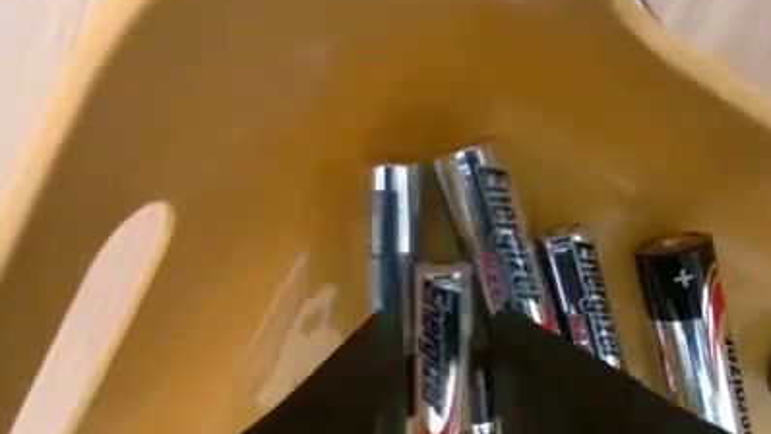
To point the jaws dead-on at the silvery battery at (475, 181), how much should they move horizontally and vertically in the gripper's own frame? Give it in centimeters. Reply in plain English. The sideways and vertical offset from the gripper's axis to the silvery battery at (475, 181) is 0.5 cm to the right and 2.5 cm up.
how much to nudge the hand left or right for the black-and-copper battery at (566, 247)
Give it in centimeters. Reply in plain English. Measured left/right from the fingertips, the black-and-copper battery at (566, 247) sits 2.3 cm to the right.
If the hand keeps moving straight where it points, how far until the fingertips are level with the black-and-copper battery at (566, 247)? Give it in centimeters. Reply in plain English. For the fingertips to be even with the black-and-copper battery at (566, 247), the arm must advance 1.6 cm.
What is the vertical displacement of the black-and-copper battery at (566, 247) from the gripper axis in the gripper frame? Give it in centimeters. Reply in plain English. Aligning the fingers with the black-and-copper battery at (566, 247), as seen in the wrist camera, takes a vertical move of 1.2 cm up.
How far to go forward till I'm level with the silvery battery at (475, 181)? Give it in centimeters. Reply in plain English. Along the gripper's pointing direction, the silvery battery at (475, 181) lies ahead of the fingertips by 1.6 cm.
